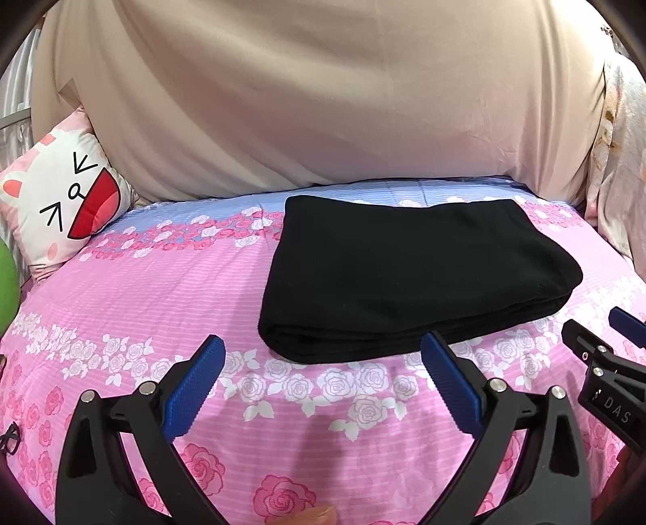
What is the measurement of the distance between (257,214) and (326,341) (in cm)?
30.4

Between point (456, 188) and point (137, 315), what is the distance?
23.05 inches

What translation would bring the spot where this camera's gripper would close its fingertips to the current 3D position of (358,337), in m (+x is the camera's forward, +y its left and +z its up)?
(0.021, -0.022, -0.013)

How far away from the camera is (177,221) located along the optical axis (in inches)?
17.01

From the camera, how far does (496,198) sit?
0.420 meters

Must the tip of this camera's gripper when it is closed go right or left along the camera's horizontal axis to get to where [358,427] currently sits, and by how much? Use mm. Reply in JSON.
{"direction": "right", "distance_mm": 22}

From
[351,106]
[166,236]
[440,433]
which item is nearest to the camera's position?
[440,433]

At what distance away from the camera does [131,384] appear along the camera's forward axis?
0.143 meters

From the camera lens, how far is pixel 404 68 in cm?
28.4

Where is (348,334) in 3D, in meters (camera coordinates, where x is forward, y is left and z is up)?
(0.150, -0.015, -0.045)

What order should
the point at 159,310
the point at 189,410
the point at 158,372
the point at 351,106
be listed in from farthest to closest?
the point at 351,106, the point at 159,310, the point at 158,372, the point at 189,410

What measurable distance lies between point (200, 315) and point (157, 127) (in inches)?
16.25

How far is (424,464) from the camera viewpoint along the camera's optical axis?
0.100 metres

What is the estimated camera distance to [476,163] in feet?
1.385

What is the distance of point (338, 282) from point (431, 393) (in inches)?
4.07

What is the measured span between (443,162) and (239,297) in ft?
1.426

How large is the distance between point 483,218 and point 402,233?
4.35 inches

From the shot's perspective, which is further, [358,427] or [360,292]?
[360,292]

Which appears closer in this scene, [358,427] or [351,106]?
[358,427]

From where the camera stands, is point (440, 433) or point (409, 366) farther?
point (409, 366)

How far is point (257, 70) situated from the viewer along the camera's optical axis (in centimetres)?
28.3

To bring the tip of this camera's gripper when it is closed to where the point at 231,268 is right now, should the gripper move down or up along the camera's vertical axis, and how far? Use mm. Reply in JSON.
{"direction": "up", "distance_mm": 27}

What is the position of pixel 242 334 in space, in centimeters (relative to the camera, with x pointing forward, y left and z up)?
(19.6, 6.8, -6.1)

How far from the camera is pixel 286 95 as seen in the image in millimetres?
316

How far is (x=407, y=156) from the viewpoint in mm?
408

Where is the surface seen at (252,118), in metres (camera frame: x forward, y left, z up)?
(0.353, 0.117, 0.240)

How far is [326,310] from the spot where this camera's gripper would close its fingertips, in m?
0.019
